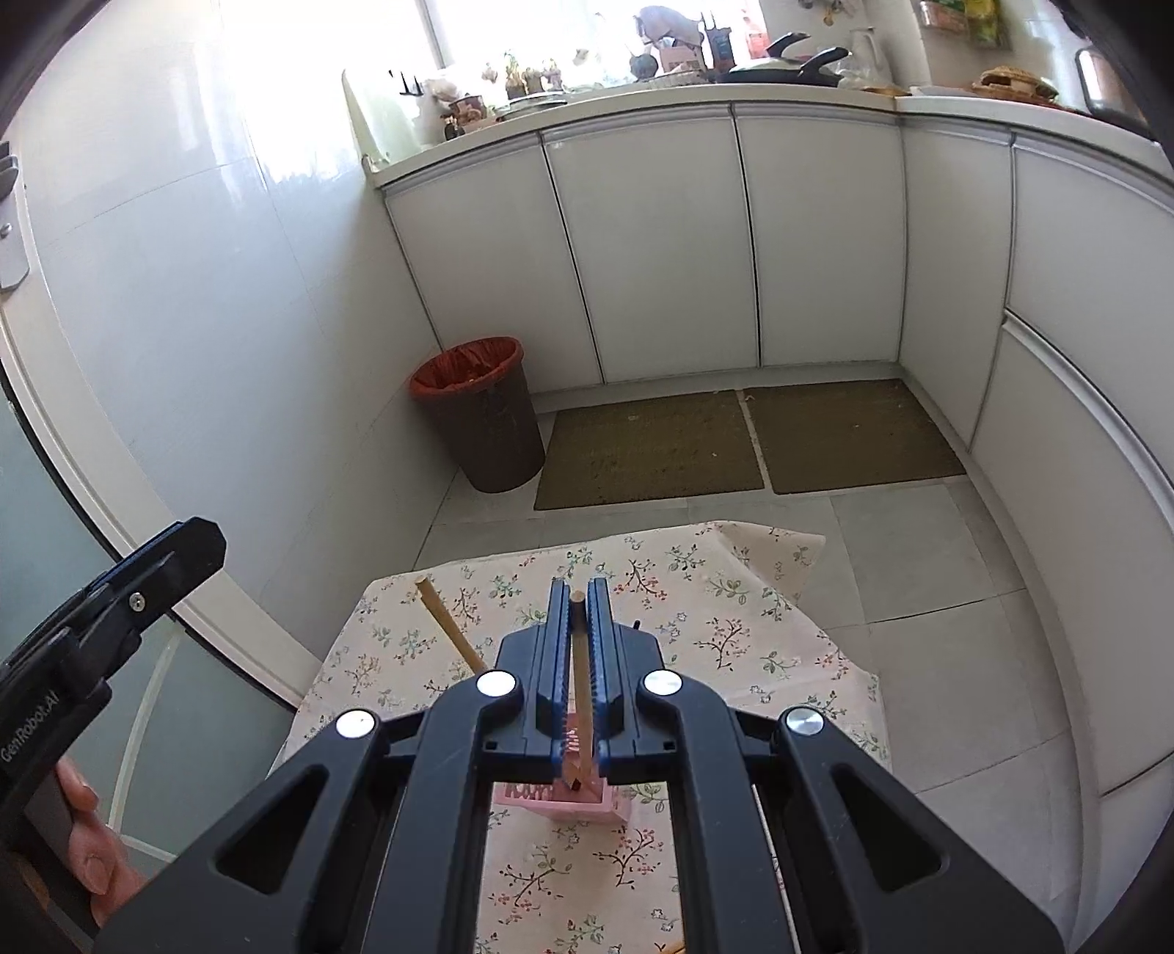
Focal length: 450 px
In reality, the red-rimmed bin is 22 centimetres wide.
The distance separating the pink basket at <580, 809> and the red-rimmed bin at <475, 395> is roughly 77 centimetres.
The real-world length of the red-rimmed bin comes to approximately 36 centimetres.
